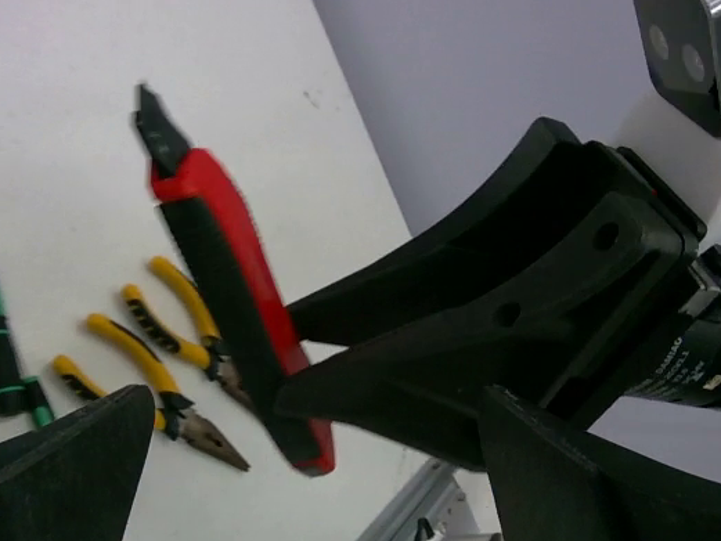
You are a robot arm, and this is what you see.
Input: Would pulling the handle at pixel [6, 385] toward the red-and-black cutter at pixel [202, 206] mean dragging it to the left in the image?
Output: no
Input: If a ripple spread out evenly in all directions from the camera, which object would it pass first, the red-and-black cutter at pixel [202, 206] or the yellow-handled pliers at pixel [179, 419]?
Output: the red-and-black cutter
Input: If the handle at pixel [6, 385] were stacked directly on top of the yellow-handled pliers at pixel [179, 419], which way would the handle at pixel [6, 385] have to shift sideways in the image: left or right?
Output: right
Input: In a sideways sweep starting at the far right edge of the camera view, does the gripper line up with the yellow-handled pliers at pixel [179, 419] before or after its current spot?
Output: after
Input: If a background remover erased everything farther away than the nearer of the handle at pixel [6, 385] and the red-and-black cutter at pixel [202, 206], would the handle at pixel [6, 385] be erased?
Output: yes
